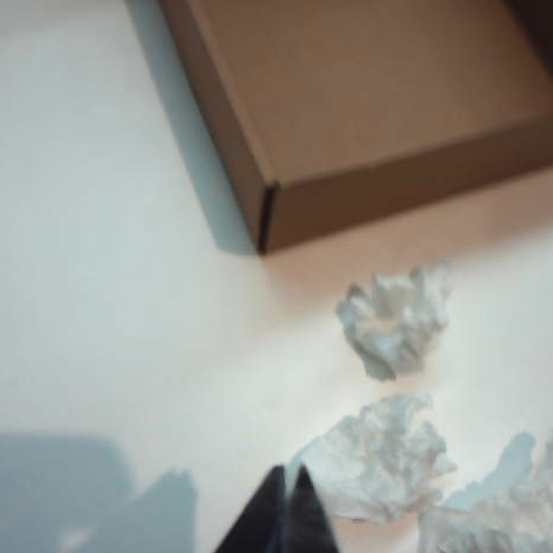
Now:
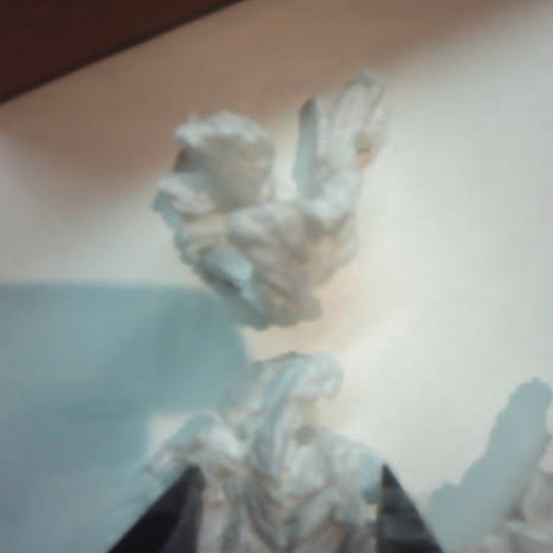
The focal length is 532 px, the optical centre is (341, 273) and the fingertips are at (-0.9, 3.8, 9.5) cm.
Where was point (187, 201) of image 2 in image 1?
[363, 310]
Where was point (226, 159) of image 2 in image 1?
[394, 294]
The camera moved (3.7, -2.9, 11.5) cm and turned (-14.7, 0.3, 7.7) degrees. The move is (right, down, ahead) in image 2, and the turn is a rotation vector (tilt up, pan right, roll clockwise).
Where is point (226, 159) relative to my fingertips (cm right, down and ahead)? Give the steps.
In image 1: (394, 294)
Lens distortion: small
With the camera's turn undone = (394, 294) rotated by (14.7, -0.3, -7.7) degrees = (386, 149)
Shift in x = 386 - 226 = 160 px
Pixels from centre = 386 - 341 = 45 px
Depth = (focal length * move right - pixels from centre * move ahead) / shift = (532 * 3.7 - 45 * 11.5) / 160 = (1968.4 - 517.5) / 160 = 1450.9 / 160 = 9.1 cm
Right of the camera = (x - centre x) * depth / focal length = (226 - 341) * 9.1 / 532 = -2.0 cm
Down from the camera = (y - centre y) * depth / focal length = (159 - 273) * 9.1 / 532 = -1.9 cm
Offset = (right, down, depth) - fingertips = (-2.0, -1.9, 9.1) - (-0.9, 3.8, 9.5) = (-1.1, -5.7, -0.4) cm
Between the fingers? no
